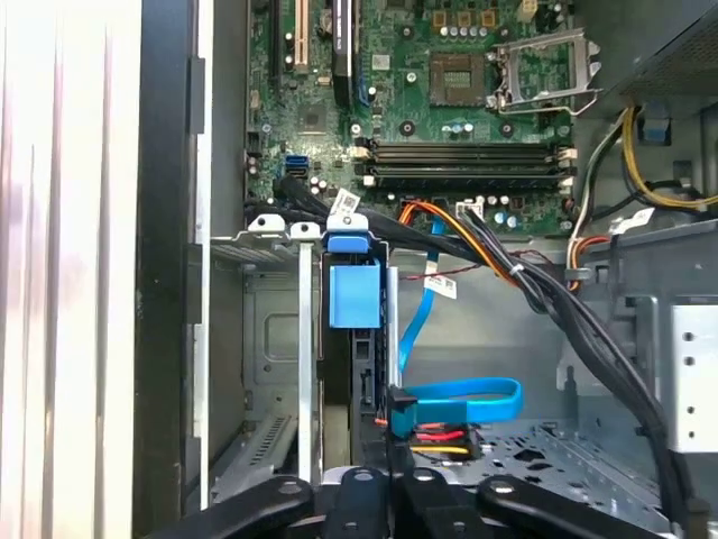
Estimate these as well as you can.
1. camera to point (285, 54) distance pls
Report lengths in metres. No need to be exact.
Close to 0.33 metres.
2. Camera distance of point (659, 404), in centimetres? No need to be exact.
21 centimetres.
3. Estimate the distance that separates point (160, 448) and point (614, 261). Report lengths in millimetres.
Close to 262 millimetres.
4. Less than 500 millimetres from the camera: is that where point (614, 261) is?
Yes.
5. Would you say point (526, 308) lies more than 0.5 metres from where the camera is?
No.
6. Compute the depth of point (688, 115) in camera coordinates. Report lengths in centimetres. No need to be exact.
I'd estimate 34 centimetres.
